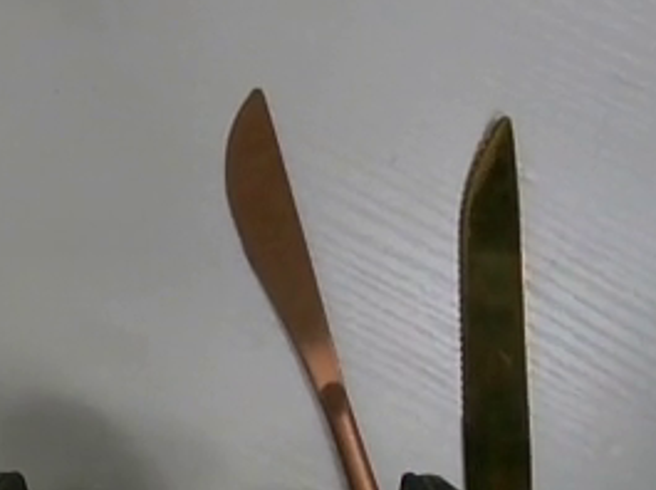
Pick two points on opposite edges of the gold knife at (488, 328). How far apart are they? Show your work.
Actual size ≈ 1.5 cm
Opposite edges: (460, 329), (522, 327)
Size in pixels = √((522 − 460)² + (329 − 327)²) = 62 px
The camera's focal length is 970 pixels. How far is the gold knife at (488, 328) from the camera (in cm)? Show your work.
Depth = focal length × actual size / size in pixels = 970 × 1.5 / 62 = 23.5 cm
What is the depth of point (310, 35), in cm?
22.8
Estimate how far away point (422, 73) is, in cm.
23.1
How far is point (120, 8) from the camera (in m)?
0.224
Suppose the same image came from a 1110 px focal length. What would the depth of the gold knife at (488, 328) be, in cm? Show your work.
Depth = focal length × actual size / size in pixels = 1110 × 1.5 / 62 = 26.9 cm
